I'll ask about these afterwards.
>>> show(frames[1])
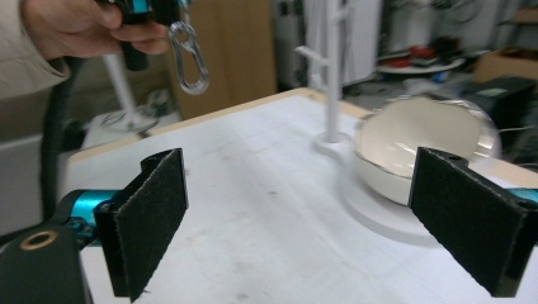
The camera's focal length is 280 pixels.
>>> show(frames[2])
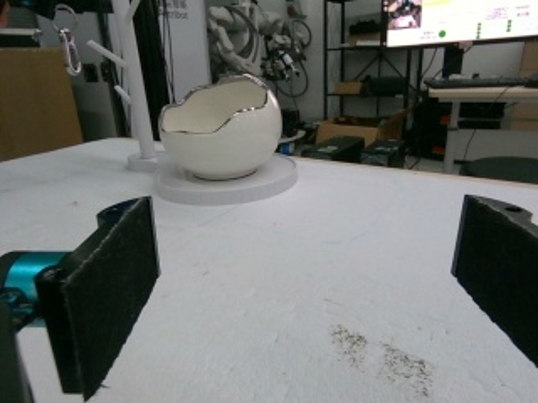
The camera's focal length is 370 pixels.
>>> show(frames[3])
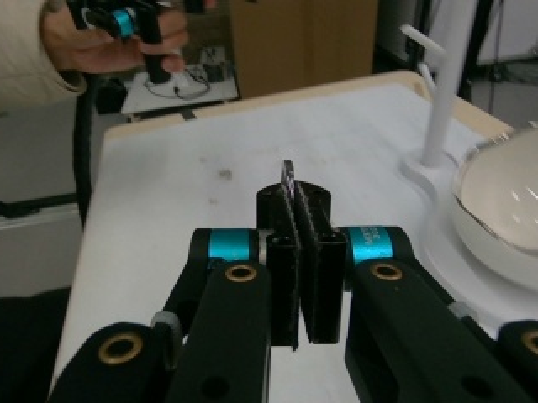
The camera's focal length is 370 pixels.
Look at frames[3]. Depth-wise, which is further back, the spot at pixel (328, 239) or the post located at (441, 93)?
post located at (441, 93)
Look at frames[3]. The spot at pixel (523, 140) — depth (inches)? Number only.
11.9
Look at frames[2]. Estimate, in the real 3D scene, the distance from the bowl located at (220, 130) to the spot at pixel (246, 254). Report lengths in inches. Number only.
5.3
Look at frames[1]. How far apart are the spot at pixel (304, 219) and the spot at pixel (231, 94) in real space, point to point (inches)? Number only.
73.4
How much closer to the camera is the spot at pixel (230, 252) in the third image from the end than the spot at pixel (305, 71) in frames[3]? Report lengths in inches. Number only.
68.9
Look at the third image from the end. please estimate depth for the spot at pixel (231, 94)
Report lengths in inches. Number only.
81.9
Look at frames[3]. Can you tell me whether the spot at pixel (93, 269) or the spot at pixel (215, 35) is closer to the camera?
spot at pixel (93, 269)
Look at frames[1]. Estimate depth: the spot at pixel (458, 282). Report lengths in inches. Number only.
9.2
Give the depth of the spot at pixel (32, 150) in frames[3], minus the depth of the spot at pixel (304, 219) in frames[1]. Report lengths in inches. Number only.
68.7
